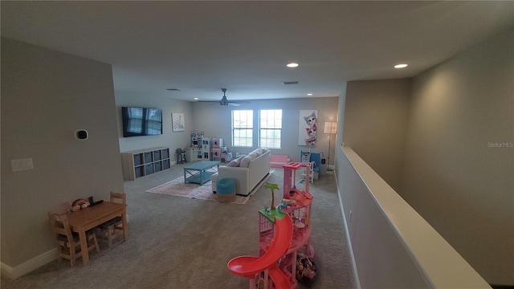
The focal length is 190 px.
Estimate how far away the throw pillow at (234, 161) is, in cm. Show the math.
Edge pixels: (226, 165), (243, 157)
True size: about 42.7 cm
Apparent size = sqrt((243 - 226)^2 + (165 - 157)^2) = 19 px
Distance from the camera = focal length * true size / apparent size = 190 * 42.7 / 19 = 427.0 cm
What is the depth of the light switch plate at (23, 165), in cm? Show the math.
Edge pixels: (11, 166), (33, 163)
True size: about 22.6 cm
Apparent size = sqrt((33 - 11)^2 + (166 - 163)^2) = 22 px
Distance from the camera = focal length * true size / apparent size = 190 * 22.6 / 22 = 195.2 cm
